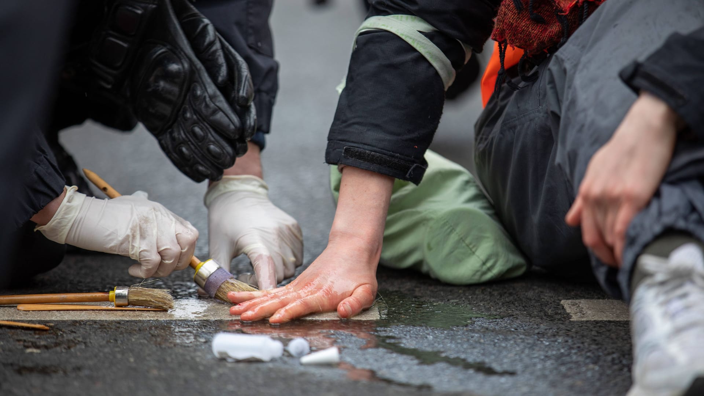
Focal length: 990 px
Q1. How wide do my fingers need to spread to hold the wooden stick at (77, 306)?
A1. Approx. 7 mm.

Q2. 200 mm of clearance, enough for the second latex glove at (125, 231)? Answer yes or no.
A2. Yes.

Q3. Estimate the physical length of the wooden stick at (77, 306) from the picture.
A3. Approx. 173 mm.

